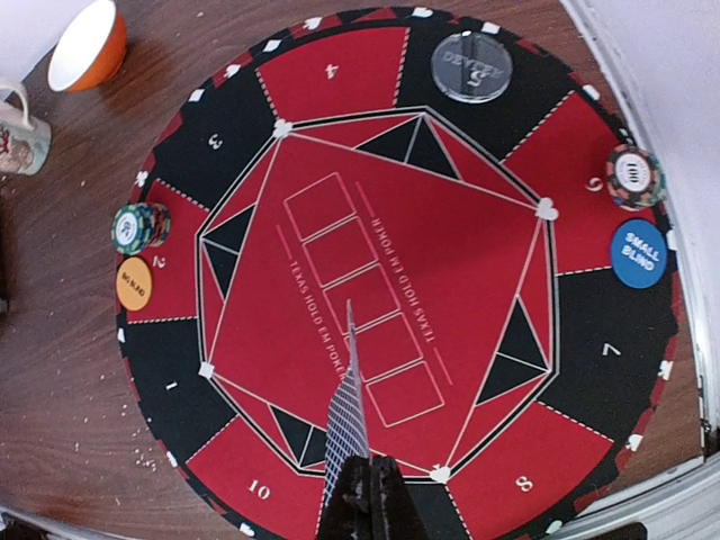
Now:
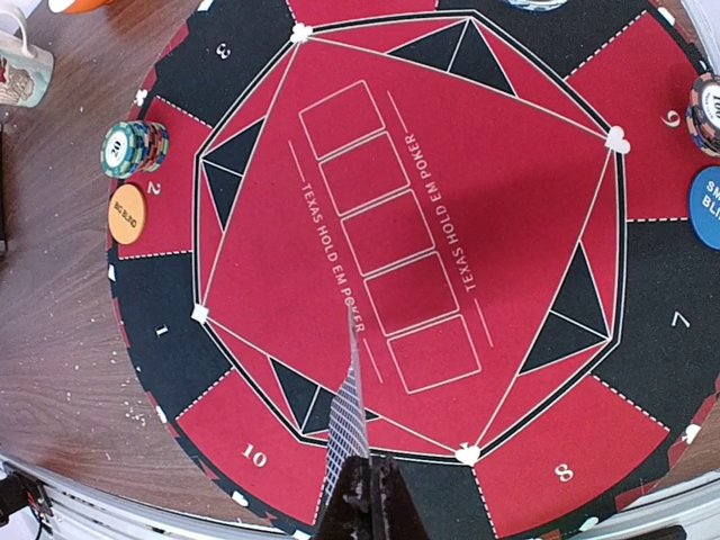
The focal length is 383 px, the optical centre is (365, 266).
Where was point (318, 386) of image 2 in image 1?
[312, 426]
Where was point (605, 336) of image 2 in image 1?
[546, 369]
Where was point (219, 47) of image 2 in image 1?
[212, 138]
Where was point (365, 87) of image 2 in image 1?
[337, 178]
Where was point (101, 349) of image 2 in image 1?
[112, 403]
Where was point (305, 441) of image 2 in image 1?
[303, 473]
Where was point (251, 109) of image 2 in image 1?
[243, 196]
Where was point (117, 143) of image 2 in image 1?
[127, 223]
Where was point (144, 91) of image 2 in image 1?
[145, 173]
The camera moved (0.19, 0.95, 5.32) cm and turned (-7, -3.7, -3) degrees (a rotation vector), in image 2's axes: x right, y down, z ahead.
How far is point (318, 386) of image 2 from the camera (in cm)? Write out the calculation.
Match in image 1: (312, 426)
Lens distortion: too large to triangulate
Depth ~ 23.2 cm
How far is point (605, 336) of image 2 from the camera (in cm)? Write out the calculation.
Match in image 1: (546, 369)
Lens distortion: too large to triangulate
Depth ~ 18.4 cm
